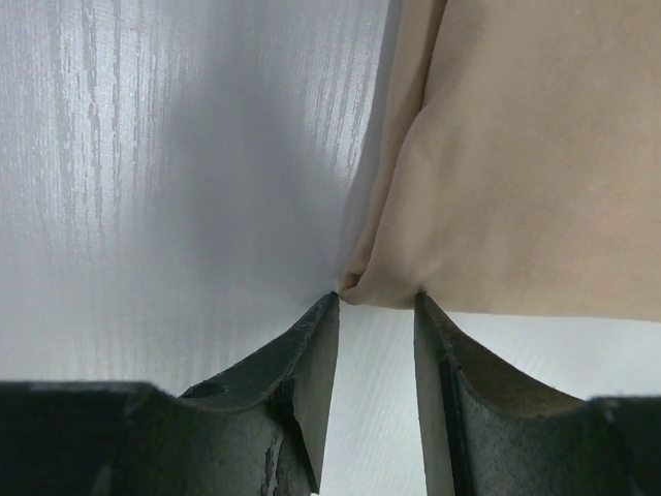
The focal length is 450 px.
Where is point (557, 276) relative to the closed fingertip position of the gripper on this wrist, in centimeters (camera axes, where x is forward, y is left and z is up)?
(0.6, -6.8, 0.9)

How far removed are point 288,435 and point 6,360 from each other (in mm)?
111

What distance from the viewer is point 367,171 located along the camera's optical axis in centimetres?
13.4

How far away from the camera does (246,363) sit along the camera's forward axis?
0.296 feet

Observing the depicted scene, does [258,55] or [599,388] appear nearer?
[258,55]

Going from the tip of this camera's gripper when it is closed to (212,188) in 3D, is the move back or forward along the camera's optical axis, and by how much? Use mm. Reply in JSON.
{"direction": "back", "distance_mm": 22}

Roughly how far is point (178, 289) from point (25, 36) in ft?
0.23

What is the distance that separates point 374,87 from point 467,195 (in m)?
0.04

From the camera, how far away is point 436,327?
0.353ft

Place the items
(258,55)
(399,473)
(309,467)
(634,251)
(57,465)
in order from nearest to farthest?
(57,465) < (309,467) < (258,55) < (634,251) < (399,473)

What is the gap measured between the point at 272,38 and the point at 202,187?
1.69 inches

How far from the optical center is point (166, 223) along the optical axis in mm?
128

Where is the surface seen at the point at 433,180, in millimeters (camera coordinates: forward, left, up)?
(131, -31, 20)

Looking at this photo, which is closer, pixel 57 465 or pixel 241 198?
pixel 57 465

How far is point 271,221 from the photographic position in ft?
0.44

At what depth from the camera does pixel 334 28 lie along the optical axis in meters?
0.12

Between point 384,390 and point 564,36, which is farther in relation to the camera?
point 384,390

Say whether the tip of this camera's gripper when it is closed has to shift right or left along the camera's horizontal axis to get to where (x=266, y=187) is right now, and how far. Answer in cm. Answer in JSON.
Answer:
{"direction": "left", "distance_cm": 3.2}

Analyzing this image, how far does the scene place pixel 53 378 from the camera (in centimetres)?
14.1

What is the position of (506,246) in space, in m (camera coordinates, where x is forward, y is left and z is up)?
(0.145, -0.059, 0.001)

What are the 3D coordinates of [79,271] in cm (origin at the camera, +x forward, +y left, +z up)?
(12.9, 6.8, -0.6)

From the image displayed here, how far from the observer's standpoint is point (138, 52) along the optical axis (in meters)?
0.11

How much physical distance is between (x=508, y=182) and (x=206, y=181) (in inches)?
3.57

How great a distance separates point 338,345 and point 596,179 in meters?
0.10

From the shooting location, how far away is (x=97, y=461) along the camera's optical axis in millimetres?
33

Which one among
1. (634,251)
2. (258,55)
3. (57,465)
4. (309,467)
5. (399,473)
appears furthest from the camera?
(399,473)

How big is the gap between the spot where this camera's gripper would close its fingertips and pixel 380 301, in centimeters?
0.4
